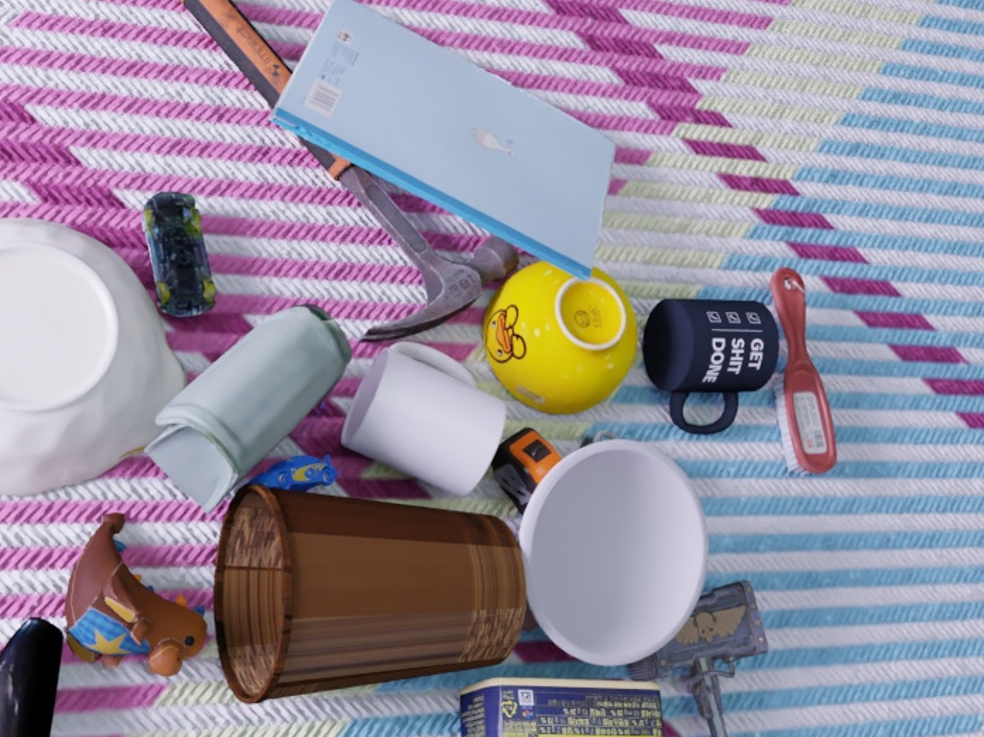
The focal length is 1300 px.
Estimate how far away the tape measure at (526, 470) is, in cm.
91.5
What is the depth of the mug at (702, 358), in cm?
99.7
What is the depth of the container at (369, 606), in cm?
82.0
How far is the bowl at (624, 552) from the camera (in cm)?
87.5
